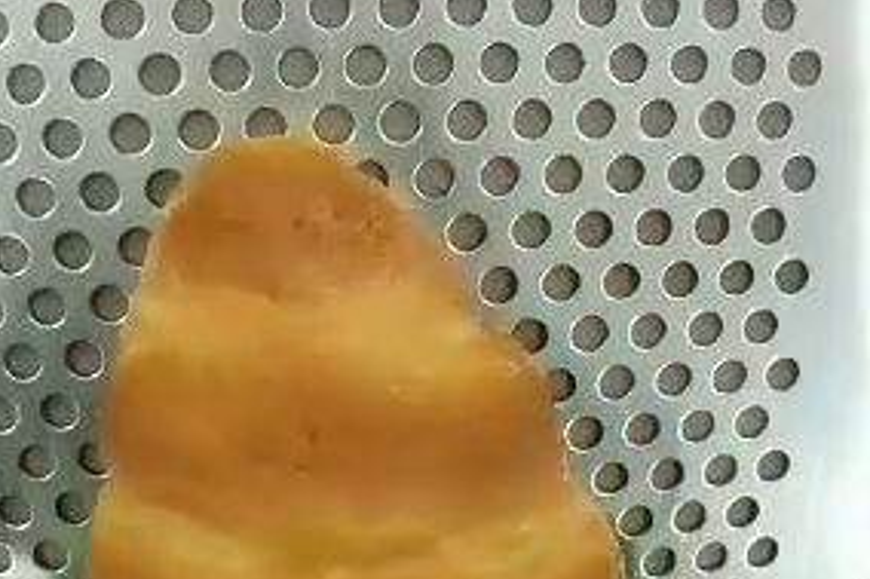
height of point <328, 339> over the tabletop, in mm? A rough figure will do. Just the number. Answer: 33
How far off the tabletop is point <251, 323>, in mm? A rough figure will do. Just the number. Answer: 31
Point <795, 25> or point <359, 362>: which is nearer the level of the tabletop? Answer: point <795, 25>
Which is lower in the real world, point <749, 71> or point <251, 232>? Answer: point <749, 71>
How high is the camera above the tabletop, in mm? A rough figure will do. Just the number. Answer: 134
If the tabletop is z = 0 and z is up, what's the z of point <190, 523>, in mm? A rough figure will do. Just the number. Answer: 35
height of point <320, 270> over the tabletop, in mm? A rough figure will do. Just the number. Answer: 29
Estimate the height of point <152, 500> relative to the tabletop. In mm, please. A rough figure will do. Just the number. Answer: 31
